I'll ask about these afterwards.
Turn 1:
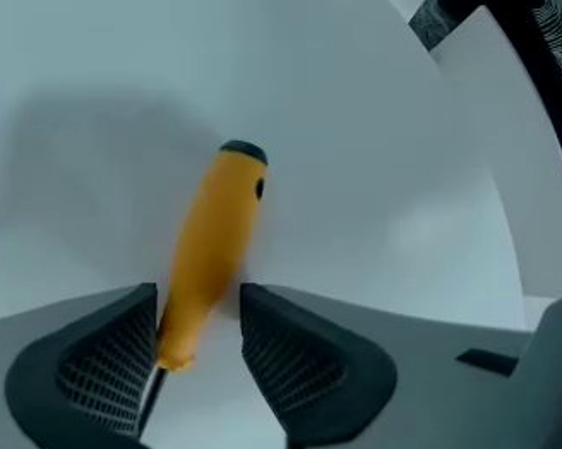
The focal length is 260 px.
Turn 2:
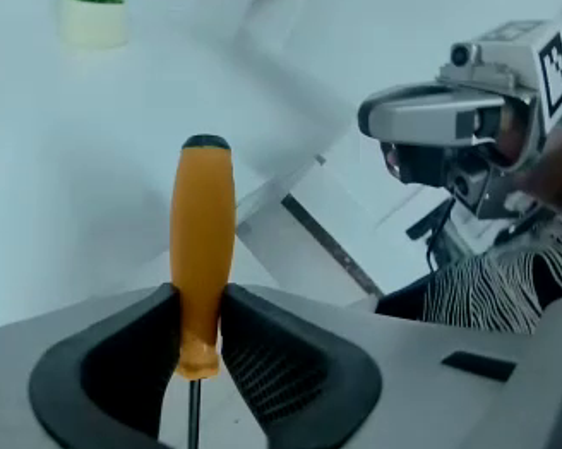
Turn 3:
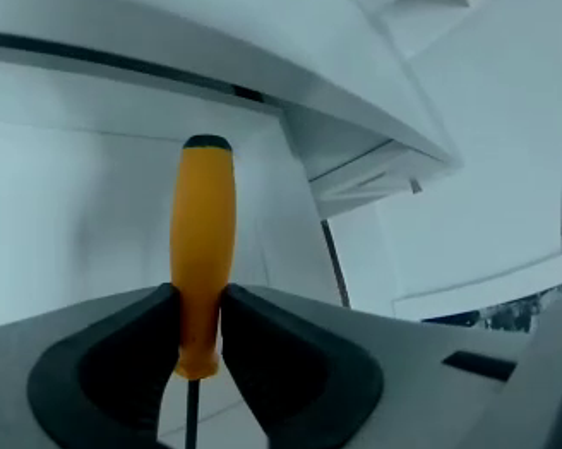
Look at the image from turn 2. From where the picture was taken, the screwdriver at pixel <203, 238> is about 10 cm away.
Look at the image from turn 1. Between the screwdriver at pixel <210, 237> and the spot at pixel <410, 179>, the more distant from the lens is the spot at pixel <410, 179>.
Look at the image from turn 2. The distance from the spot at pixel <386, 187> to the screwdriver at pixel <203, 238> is 125 cm.
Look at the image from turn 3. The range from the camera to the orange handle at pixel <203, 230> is 10 cm.
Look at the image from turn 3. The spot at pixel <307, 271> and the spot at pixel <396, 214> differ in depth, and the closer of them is the spot at pixel <307, 271>.
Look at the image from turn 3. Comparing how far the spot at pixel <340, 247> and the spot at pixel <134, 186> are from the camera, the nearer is the spot at pixel <134, 186>.
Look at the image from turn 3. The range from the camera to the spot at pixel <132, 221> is 21 cm.
